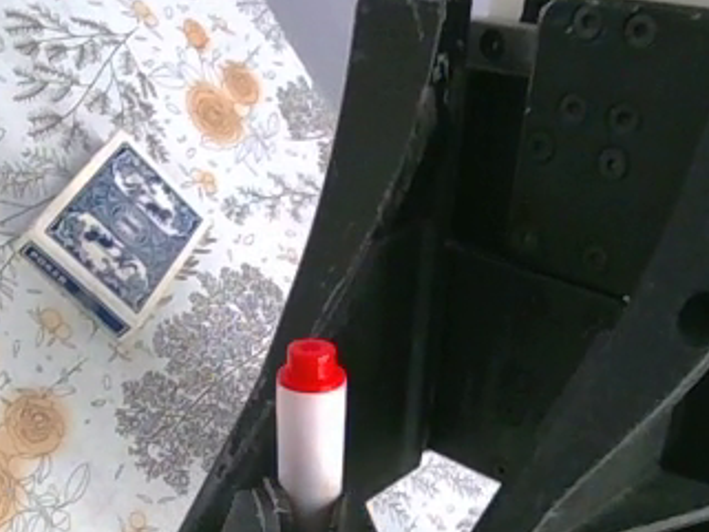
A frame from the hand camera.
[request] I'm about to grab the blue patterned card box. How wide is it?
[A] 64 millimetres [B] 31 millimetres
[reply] A
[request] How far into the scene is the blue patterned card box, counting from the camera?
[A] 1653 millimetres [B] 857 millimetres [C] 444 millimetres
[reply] C
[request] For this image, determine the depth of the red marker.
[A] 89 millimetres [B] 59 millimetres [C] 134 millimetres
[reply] C
